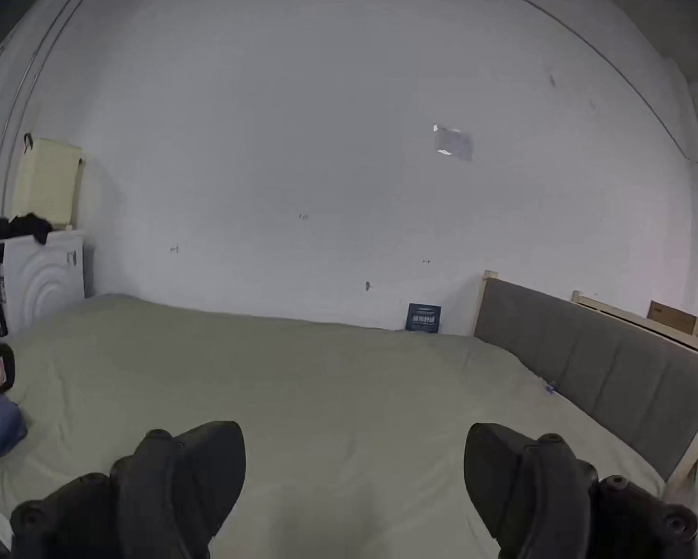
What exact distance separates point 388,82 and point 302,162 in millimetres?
614

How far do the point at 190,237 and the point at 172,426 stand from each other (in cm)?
100.1

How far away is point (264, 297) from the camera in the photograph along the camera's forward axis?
1.22 meters

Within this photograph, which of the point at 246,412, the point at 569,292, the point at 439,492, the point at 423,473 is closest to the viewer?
the point at 439,492

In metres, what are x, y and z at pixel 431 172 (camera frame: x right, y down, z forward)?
(0.394, -0.527, 1.214)

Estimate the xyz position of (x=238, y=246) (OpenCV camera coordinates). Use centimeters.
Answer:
(-51.3, -15.8, 118.2)

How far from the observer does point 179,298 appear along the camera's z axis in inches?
46.49

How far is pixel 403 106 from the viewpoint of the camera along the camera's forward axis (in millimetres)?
1157

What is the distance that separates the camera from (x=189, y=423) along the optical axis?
0.41 meters

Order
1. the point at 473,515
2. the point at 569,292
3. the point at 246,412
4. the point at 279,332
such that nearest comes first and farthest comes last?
1. the point at 473,515
2. the point at 246,412
3. the point at 279,332
4. the point at 569,292

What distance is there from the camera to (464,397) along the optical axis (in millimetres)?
634

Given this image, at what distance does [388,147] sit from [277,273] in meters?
0.79

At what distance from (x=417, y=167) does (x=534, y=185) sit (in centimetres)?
74.6

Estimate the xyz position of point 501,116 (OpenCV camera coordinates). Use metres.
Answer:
(0.852, -0.957, 1.196)

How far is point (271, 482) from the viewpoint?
32.9 centimetres

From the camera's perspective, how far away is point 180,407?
451mm

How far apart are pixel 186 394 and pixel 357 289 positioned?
2.911 feet

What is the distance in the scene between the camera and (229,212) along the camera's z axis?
45.62 inches

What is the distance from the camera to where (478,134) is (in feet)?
3.95

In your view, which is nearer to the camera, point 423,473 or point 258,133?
point 423,473

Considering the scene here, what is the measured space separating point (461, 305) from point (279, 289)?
3.032 ft

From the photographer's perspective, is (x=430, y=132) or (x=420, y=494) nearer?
(x=420, y=494)

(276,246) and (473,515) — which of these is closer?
(473,515)
